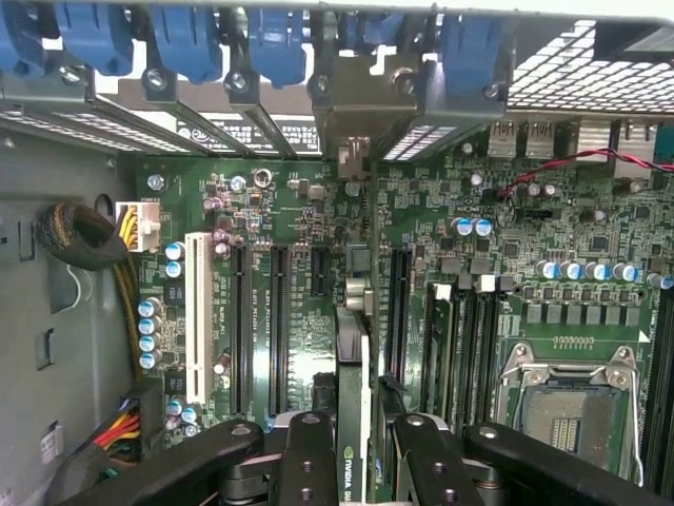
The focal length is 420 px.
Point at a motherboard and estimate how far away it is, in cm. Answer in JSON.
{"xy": [507, 308], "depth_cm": 21.8}
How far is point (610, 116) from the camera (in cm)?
17.2
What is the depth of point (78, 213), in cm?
16.2
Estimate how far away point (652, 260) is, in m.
0.21
